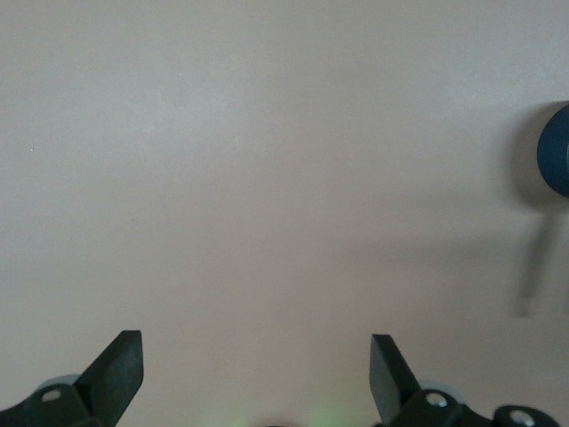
[request] i need the depth for the surface at (188,27)
[reply] I'd estimate 605 mm.
[request] In this photo, does the surface at (399,139) lie less than 800 mm from the point the shot was taken from? (Y/N)
[reply] Y
[request] Estimate how far the surface at (139,309) lies from the surface at (151,21) in the physical scene.
[reply] About 481 mm.
[request] From where this photo was taken, how far away is the surface at (108,118)?
[reply] Close to 631 mm.
[request] Can you tell me which is farther away, the surface at (201,420) or the surface at (151,21)?
[reply] The surface at (201,420) is more distant.
[request] Estimate depth: the surface at (393,16).
[reply] Depth: 589 mm.
